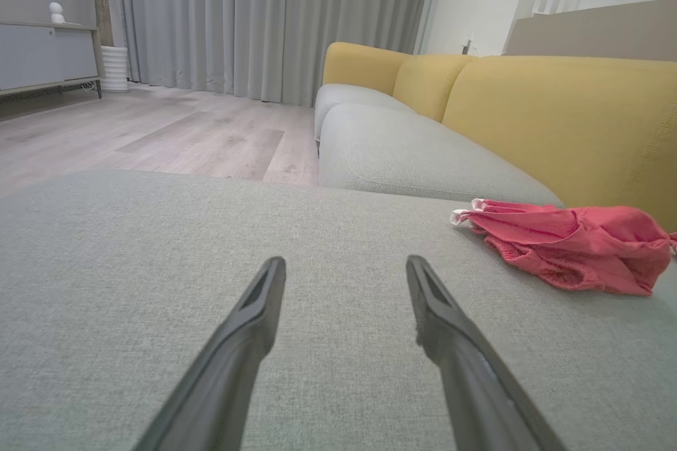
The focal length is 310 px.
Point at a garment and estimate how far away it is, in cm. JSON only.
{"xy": [564, 246], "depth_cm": 27.8}
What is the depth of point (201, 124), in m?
2.13
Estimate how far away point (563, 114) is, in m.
0.83
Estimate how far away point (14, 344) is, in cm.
17.1
